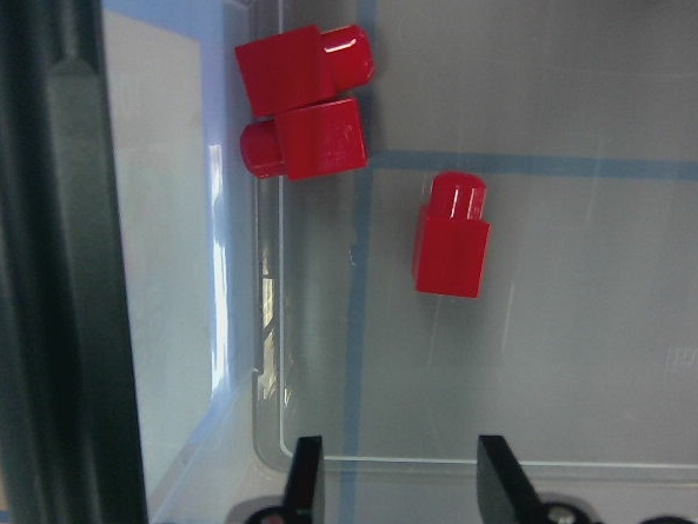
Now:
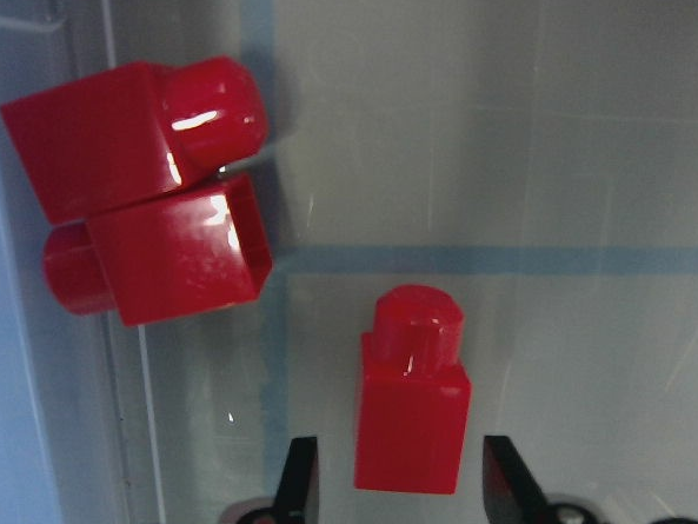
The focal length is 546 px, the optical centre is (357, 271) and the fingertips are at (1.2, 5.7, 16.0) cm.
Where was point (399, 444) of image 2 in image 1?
[444, 261]
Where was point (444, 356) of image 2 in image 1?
[474, 207]
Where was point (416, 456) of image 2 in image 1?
[454, 270]
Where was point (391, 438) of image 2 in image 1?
[439, 257]
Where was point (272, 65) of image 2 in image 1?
[374, 32]
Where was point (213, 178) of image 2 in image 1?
[345, 95]
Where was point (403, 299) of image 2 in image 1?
[449, 176]
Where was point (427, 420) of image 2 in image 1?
[462, 246]
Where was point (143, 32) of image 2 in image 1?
[299, 11]
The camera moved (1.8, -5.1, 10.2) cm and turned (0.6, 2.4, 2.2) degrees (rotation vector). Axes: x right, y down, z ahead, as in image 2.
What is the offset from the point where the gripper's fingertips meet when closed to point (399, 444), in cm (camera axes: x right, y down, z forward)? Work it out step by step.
Same point in image 1: (444, 261)
Lens distortion: small
With the camera's turn undone = (444, 261) rotated by (-0.6, -2.4, -2.2) degrees = (420, 264)
Shift in y = 264 - 444 = -180 px
Pixels from centre = 264 - 271 = -7 px
Depth = (focal length * move down - pixels from centre * move ahead) / shift = (546 * (-5.1) - (-7) * 10.2) / (-180) = (-2784.6 - (-71.4)) / (-180) = -2713.2 / (-180) = 15.1 cm
Right of the camera = (x - centre x) * depth / focal length = (399 - 357) * 15.1 / 546 = 1.2 cm
Down from the camera = (y - centre y) * depth / focal length = (444 - 271) * 15.1 / 546 = 4.8 cm
Offset = (right, down, depth) - fingertips = (1.2, 4.8, 15.1) - (1.2, 5.7, 16.0) = (0.0, -0.9, -0.9) cm
Between the fingers? maybe
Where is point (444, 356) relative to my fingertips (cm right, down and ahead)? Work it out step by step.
Same point in image 1: (474, 207)
Lens distortion: small
With the camera's turn undone = (474, 207) rotated by (-0.6, -2.4, -2.2) degrees = (448, 209)
Shift in y = 209 - 356 = -147 px
Pixels from centre = 209 - 271 = -62 px
Depth = (focal length * move down - pixels from centre * move ahead) / shift = (546 * (-5.1) - (-62) * 10.2) / (-147) = (-2784.6 - (-632.4)) / (-147) = -2152.2 / (-147) = 14.6 cm
Right of the camera = (x - centre x) * depth / focal length = (444 - 357) * 14.6 / 546 = 2.3 cm
Down from the camera = (y - centre y) * depth / focal length = (356 - 271) * 14.6 / 546 = 2.3 cm
Offset = (right, down, depth) - fingertips = (2.3, 2.3, 14.6) - (1.2, 5.7, 16.0) = (1.1, -3.4, -1.4) cm
Between the fingers? no
